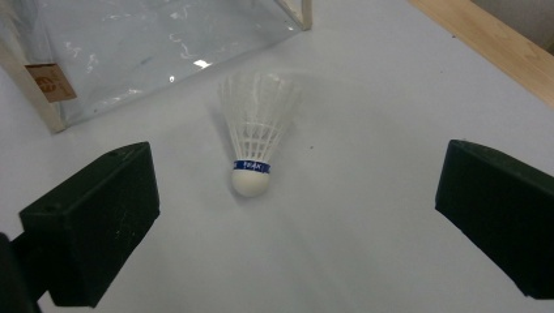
what depth is the shuttlecock at (254, 138) at
(in mm)
193 mm
please estimate depth for the bag at (132, 44)
(in mm)
267 mm
What is the direct line distance between the spot at pixel (407, 39) and the shuttlecock at (254, 138)? (in mm)
204 mm
Along the viewing direction, how far away is the spot at pixel (407, 39)? (in mm)
286 mm
how far away is the spot at pixel (103, 205) from the camera in this shot
(in mm)
64 mm
The spot at pixel (96, 28) vs the spot at pixel (480, 142): how much deeper into the scene is the first? (in mm)
41 mm
Please report the distance between the lens and the spot at pixel (24, 172). (in mm)
209 mm
